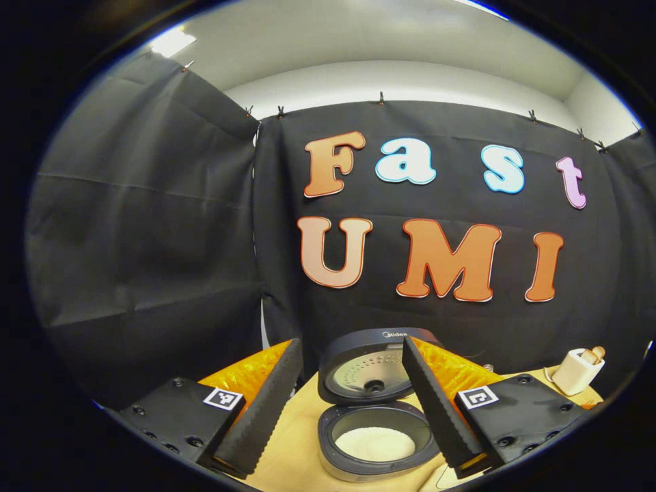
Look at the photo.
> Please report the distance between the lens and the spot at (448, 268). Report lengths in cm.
Close to 66.8cm.
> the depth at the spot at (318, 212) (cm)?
Roughly 90.4cm from the viewpoint.
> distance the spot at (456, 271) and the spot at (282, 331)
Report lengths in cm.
Around 84.4cm, point to point.
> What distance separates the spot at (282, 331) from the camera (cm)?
That's 99.6cm.
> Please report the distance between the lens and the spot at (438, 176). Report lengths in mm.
706mm from the camera.
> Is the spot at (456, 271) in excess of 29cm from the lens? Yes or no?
yes
